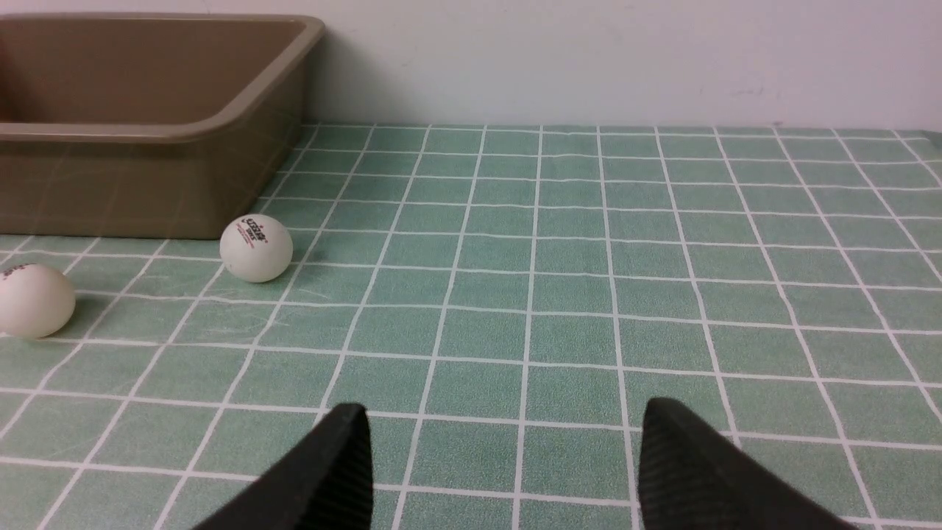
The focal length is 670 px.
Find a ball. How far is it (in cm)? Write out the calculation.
Position in the image: (255, 248)
Endpoints: (256, 214), (256, 283)
Span in the image = 283 - 214 = 69 px
Actual span ≈ 3.9 cm
Distance = focal length × actual span / span in the image = 670 × 3.9 / 69 = 37.9 cm
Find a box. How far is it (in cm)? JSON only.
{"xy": [147, 133], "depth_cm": 36.1}
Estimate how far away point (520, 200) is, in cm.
47.6
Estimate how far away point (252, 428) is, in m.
0.311
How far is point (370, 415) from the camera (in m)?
0.315
